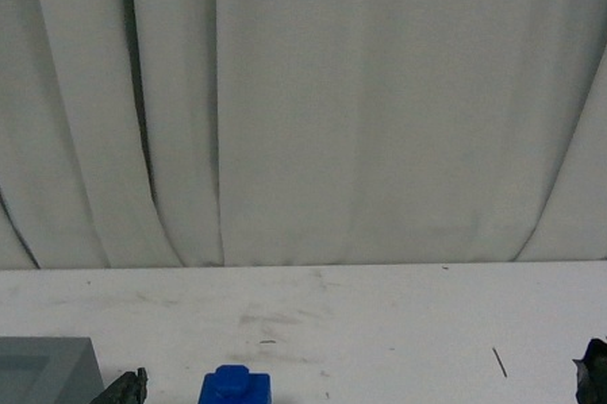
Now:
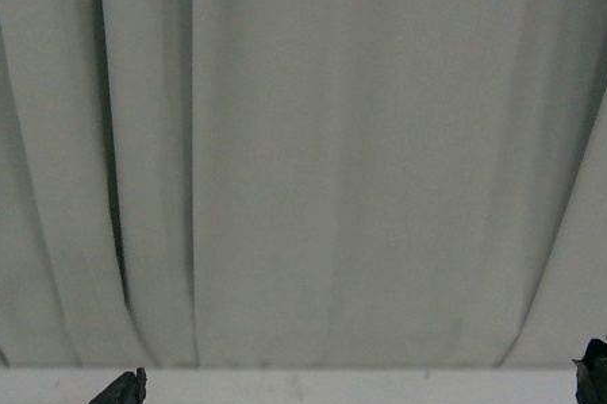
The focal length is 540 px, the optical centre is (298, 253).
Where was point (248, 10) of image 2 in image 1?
out of view
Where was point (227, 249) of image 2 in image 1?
[252, 139]
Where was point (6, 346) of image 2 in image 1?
[36, 246]
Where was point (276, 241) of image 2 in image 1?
[300, 130]
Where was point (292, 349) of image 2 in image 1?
[315, 243]
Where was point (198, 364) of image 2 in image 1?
[223, 262]
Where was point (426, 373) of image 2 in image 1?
[445, 266]
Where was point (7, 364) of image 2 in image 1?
[38, 264]
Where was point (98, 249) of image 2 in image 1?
[125, 141]
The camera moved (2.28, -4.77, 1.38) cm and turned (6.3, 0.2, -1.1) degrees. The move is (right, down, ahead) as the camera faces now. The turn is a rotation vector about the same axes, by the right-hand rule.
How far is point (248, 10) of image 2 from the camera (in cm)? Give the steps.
Match in image 1: out of view, so can't triangulate
Depth ≈ 40.1 cm
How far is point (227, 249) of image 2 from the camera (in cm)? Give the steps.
Match in image 1: (252, 139)
Lens distortion: small
With the camera's turn undone = (252, 139) rotated by (-6.3, -0.2, 1.1) degrees = (252, 199)
Disparity in y = 199 - 249 = -50 px
Pixels from centre = 199 - 253 = -54 px
Depth = (focal length × move down - pixels from centre × move ahead) / disparity = (540 × (-4.77) - (-54) × 1.38) / (-50) = (-2575.8 - (-74.52)) / (-50) = -2501.28 / (-50) = 50.0 cm
